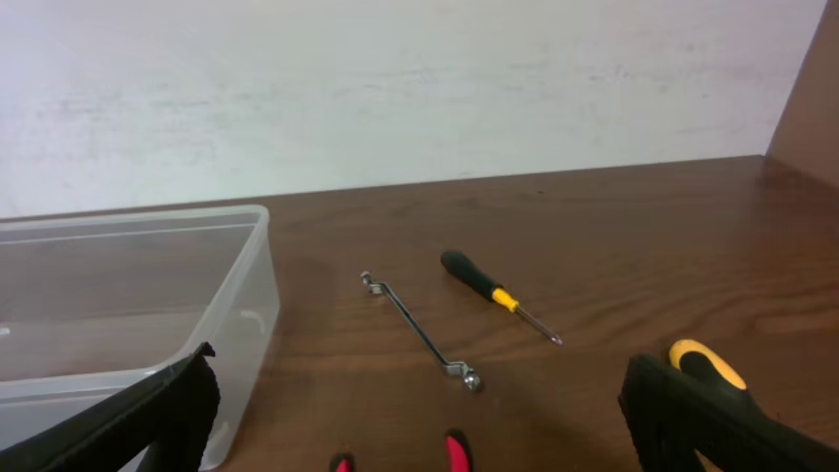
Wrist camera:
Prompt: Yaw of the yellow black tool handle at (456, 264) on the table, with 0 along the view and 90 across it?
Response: 28 degrees

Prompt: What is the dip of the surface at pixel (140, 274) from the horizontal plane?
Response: 82 degrees

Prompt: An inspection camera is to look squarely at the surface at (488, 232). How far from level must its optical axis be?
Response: 90 degrees

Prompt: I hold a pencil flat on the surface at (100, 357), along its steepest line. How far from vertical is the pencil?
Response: 89 degrees

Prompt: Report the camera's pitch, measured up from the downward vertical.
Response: 60 degrees

